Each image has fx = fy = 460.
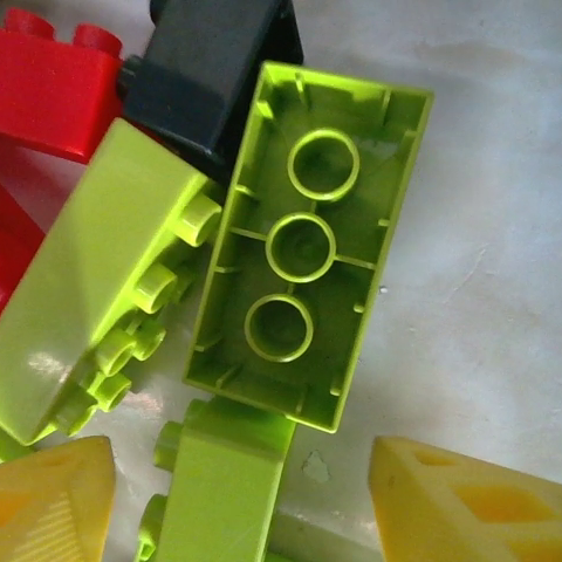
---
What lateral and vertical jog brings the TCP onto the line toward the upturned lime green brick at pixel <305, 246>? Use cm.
1.3 cm right; 3.8 cm up
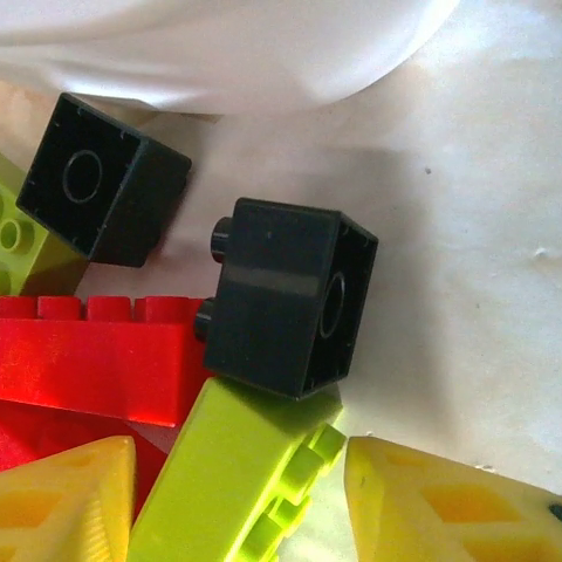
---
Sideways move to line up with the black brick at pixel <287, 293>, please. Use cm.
0.7 cm right
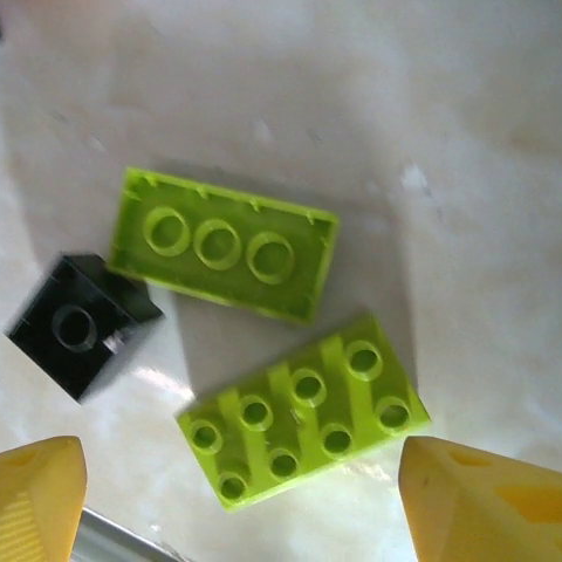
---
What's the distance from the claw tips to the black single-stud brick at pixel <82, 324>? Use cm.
6.8 cm
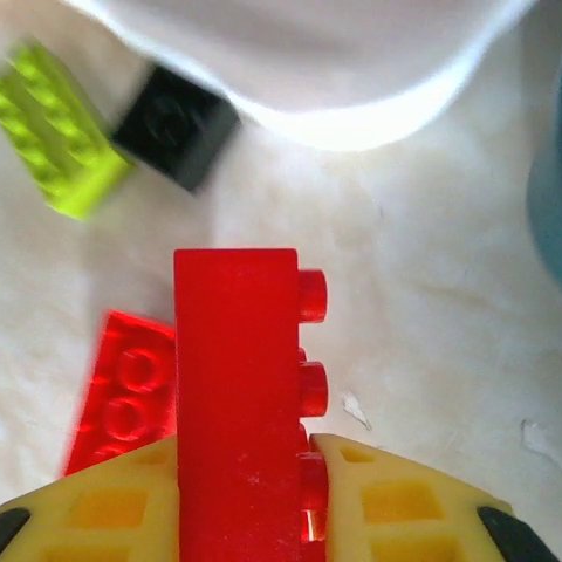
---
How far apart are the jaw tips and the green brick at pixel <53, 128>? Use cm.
13.6 cm
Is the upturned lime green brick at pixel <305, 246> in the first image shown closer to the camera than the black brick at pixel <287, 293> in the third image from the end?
nope
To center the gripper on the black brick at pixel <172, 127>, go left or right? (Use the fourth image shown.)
left
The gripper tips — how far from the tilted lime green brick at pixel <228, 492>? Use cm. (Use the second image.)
1.6 cm
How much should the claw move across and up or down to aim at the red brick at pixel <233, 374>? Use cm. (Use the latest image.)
0.2 cm left; 3.0 cm up
